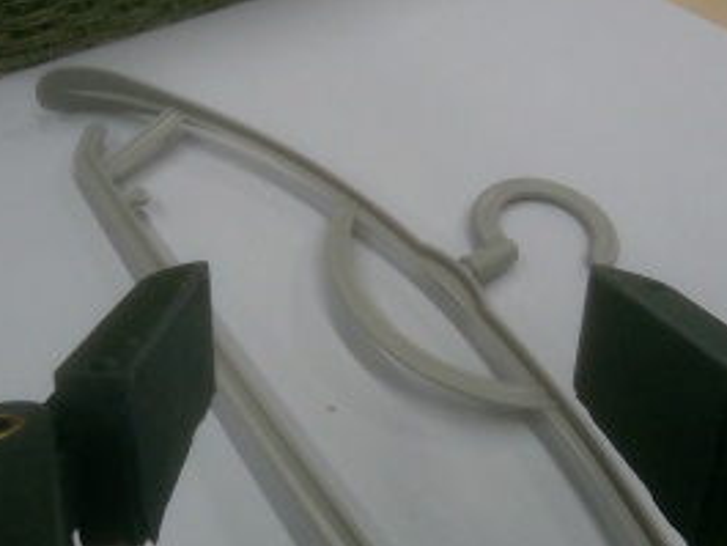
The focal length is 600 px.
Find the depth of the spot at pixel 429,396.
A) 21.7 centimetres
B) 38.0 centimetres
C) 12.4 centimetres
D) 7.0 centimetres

A

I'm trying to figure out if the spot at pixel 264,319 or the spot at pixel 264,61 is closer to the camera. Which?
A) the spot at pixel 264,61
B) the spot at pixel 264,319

B

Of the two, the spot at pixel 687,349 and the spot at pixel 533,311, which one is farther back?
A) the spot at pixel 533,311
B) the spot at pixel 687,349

A

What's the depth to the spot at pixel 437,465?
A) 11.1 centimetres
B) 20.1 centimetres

B

